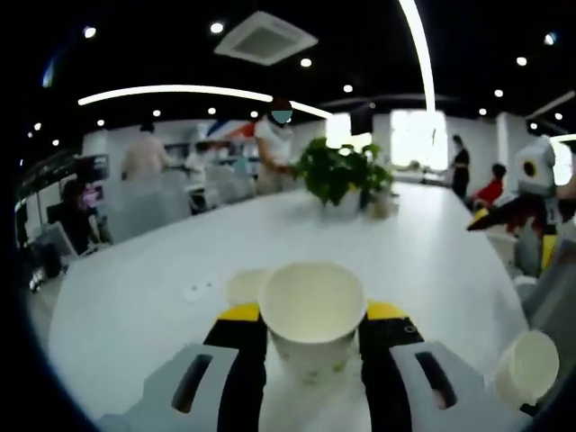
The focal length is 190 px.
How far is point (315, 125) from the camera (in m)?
5.78
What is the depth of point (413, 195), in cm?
113.0
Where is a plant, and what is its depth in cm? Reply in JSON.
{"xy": [330, 173], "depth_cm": 63.4}
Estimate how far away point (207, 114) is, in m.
4.17
